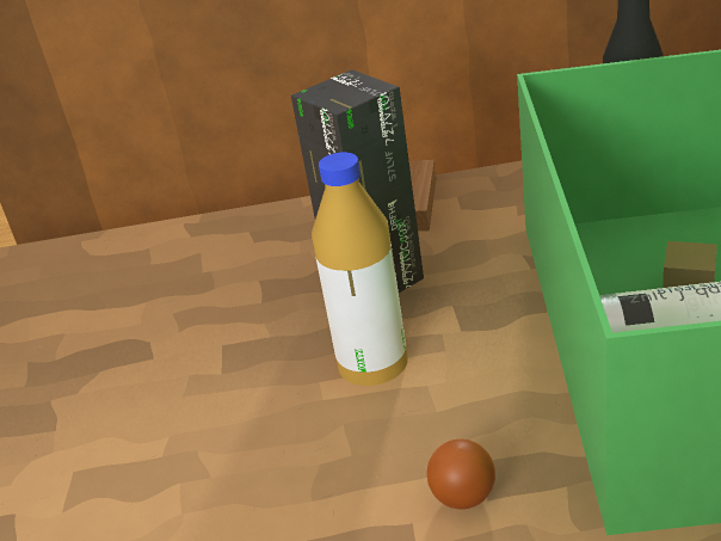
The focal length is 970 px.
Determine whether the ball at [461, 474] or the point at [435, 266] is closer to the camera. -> The ball at [461, 474].
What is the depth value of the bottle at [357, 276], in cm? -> 76 cm.
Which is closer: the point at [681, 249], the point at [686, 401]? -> The point at [686, 401].
